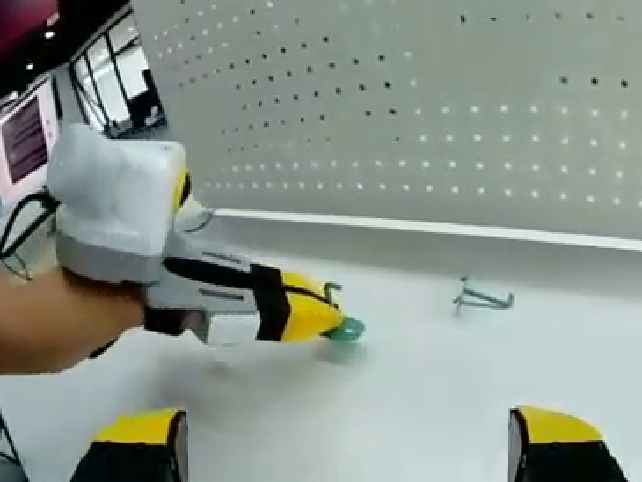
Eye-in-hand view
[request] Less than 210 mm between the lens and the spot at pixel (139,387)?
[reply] no
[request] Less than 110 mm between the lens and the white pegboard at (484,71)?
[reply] no
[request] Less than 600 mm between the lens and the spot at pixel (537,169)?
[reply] yes
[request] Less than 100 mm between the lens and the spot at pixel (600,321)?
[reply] no
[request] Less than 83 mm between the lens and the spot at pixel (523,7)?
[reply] no
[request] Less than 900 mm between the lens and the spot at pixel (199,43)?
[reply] yes
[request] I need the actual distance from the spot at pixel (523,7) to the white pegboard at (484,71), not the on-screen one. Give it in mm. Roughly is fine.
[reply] 64 mm
